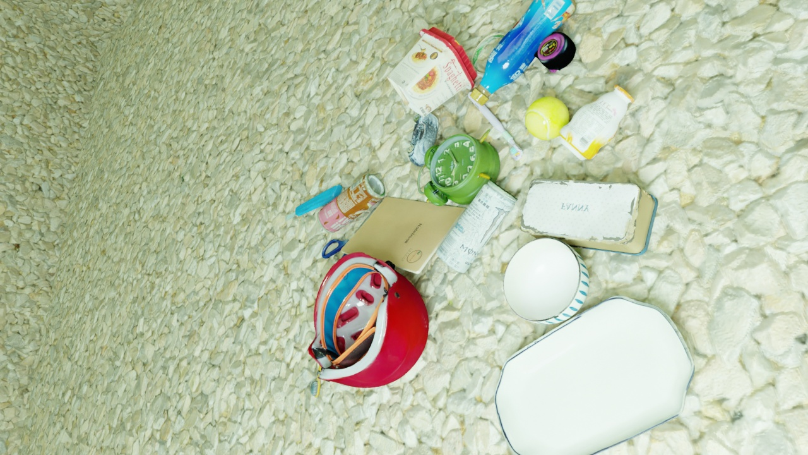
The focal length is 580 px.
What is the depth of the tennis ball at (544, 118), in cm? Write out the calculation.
Opposite edges: (524, 118), (569, 118)
Physical span parallel to the image plane: about 6.9 cm
Span in pixels = 569 - 524 = 45 px
Distance = focal length * physical span / span in pixels = 580 * 6.9 / 45 = 88.9 cm
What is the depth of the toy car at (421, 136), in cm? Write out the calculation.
Opposite edges: (430, 113), (417, 166)
Physical span parallel to the image plane: about 10.1 cm
Span in pixels = sqrt((430 - 417)^2 + (166 - 113)^2) = 55 px
Distance = focal length * physical span / span in pixels = 580 * 10.1 / 55 = 106.5 cm
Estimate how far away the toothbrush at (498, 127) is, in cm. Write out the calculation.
Opposite edges: (470, 96), (518, 159)
Physical span parallel to the image plane: about 13.6 cm
Span in pixels = sqrt((518 - 470)^2 + (159 - 96)^2) = 79 px
Distance = focal length * physical span / span in pixels = 580 * 13.6 / 79 = 99.8 cm
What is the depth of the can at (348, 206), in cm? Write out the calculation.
Opposite edges: (321, 225), (382, 182)
Physical span parallel to the image plane: about 14.8 cm
Span in pixels = sqrt((382 - 321)^2 + (225 - 182)^2) = 75 px
Distance = focal length * physical span / span in pixels = 580 * 14.8 / 75 = 114.5 cm
